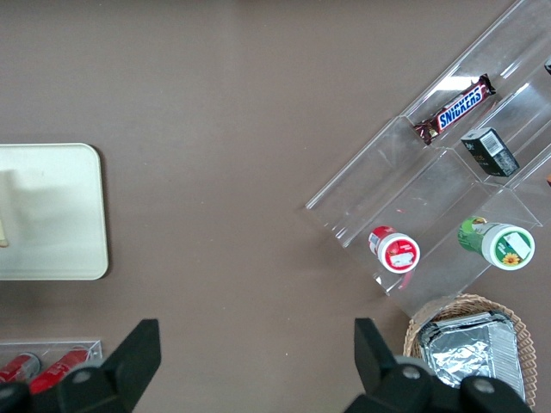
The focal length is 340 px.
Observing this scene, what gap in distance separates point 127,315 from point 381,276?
1.580ft

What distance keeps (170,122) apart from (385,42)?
0.392m

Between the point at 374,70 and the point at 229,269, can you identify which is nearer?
the point at 374,70

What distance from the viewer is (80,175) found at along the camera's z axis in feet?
2.051

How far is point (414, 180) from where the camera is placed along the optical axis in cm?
59.9

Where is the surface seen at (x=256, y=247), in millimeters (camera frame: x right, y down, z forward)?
(-46, 80, 632)

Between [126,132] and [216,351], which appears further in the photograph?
[216,351]

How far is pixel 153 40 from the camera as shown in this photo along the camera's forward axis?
58.8 cm

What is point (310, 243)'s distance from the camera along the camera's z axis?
2.057 ft

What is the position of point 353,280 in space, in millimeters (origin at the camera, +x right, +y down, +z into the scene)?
(135, 143, 634)

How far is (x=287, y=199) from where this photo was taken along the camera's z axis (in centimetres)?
61.8

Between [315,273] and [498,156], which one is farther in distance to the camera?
[315,273]

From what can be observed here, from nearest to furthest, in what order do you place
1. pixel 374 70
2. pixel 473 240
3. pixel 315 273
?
pixel 473 240, pixel 374 70, pixel 315 273

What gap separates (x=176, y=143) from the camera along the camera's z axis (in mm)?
613

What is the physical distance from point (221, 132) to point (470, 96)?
0.404m

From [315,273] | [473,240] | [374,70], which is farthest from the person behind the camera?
[315,273]

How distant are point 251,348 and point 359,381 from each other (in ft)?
0.718

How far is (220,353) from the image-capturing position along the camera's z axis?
2.177 feet

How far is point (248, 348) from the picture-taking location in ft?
2.167

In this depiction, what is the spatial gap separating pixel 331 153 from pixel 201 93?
249 mm

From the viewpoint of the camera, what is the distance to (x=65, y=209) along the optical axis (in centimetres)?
63.7

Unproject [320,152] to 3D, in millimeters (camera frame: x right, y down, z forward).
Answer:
(71, -91, 605)

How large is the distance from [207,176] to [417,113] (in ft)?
1.251
